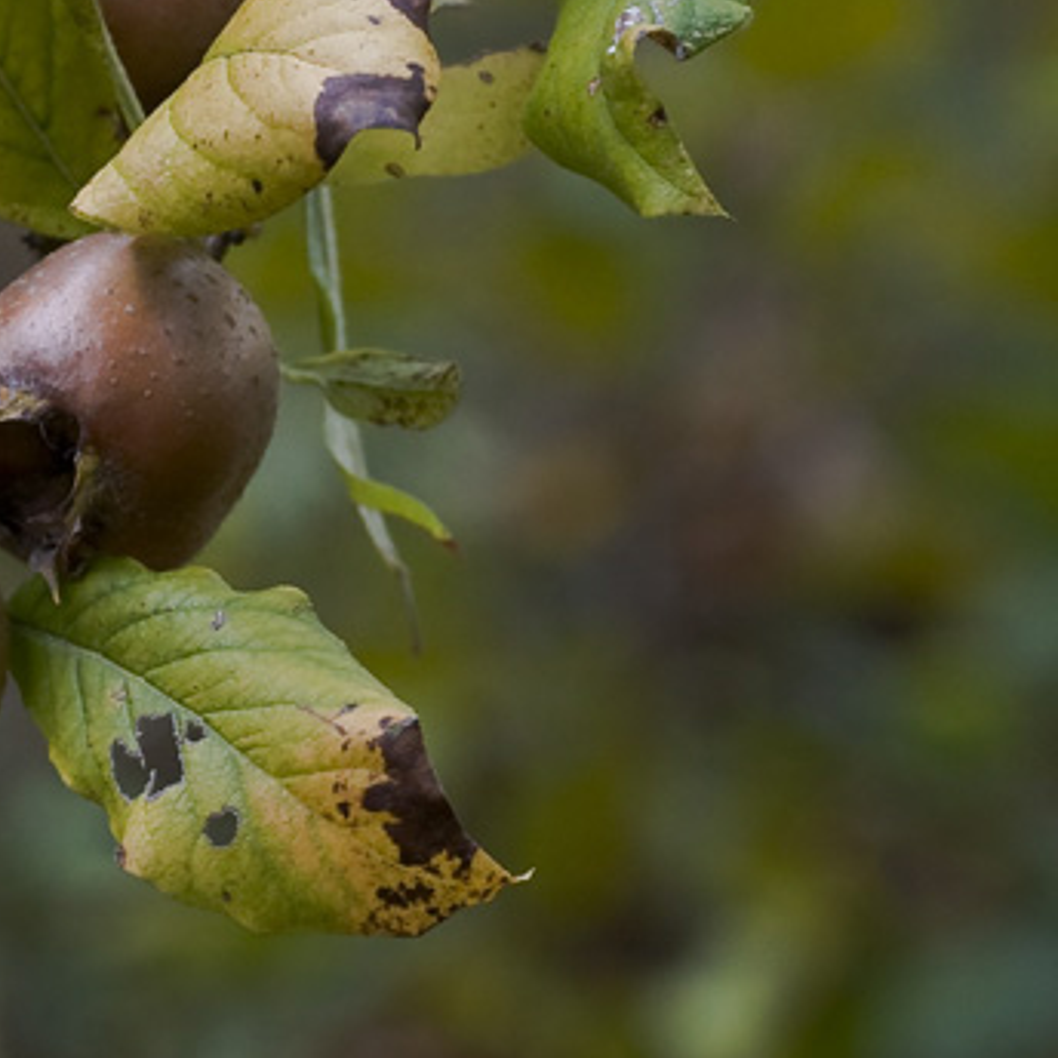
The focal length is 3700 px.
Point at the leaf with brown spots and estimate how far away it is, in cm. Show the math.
Position in the image: (241, 755)
Opposite edges: (19, 601), (475, 902)
Span in pixels = sqrt((475 - 19)**2 + (902 - 601)**2) = 546 px
Physical span ~ 5.2 cm
Depth = focal length * physical span / span in pixels = 3700 * 5.2 / 546 = 35.2 cm
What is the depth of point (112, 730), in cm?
35.8
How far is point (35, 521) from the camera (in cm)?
37.3
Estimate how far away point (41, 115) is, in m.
0.387
